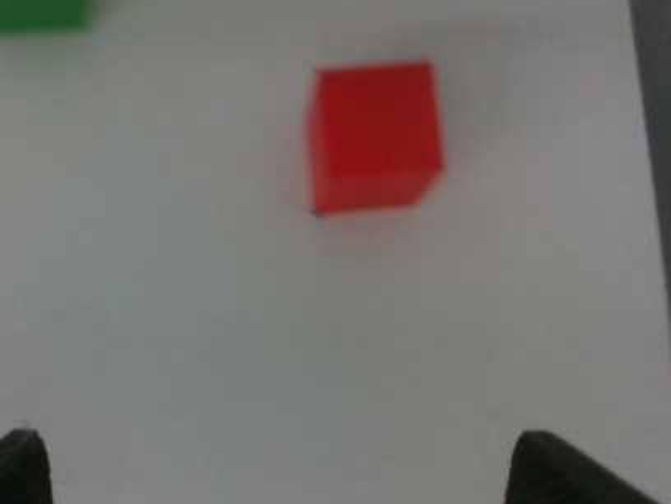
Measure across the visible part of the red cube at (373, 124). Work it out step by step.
Actual span ≈ 6.3 cm
Endpoints: (369, 66), (379, 207)
Apparent span = sqrt((379 - 369)^2 + (207 - 66)^2) = 141 px
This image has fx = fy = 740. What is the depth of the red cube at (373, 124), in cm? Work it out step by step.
Distance from the camera = focal length * actual span / apparent span = 740 * 6.3 / 141 = 33.1 cm
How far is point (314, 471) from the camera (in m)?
0.337
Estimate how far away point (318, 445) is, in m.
0.338
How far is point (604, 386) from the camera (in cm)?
34.6
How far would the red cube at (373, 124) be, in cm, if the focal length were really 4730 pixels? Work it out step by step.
Distance from the camera = focal length * actual span / apparent span = 4730 * 6.3 / 141 = 211.3 cm
